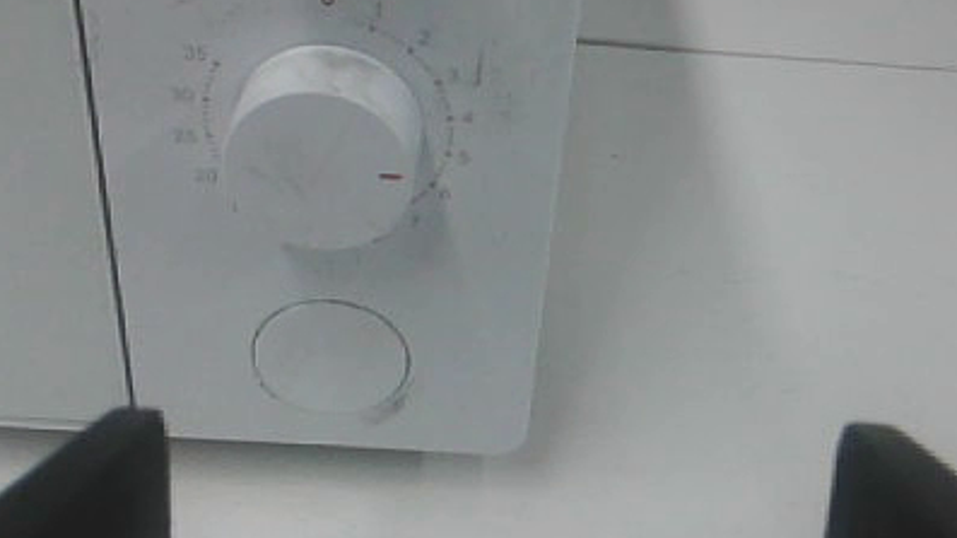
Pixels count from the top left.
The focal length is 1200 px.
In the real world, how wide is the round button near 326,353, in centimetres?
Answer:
3.5
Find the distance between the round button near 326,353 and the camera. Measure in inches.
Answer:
10.7
